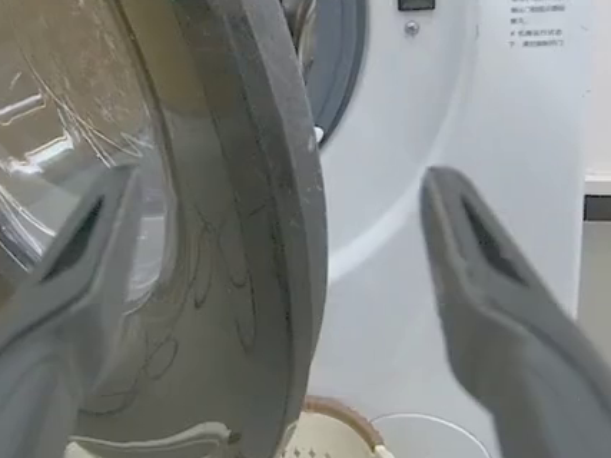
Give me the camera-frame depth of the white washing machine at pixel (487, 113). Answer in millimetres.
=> around 427 millimetres
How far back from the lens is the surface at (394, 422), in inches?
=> around 23.5 inches
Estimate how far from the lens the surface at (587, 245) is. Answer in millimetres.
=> around 985 millimetres
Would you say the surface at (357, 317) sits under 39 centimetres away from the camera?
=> no
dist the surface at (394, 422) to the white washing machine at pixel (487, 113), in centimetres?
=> around 28.6 centimetres
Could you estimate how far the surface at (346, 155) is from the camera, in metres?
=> around 0.490 metres
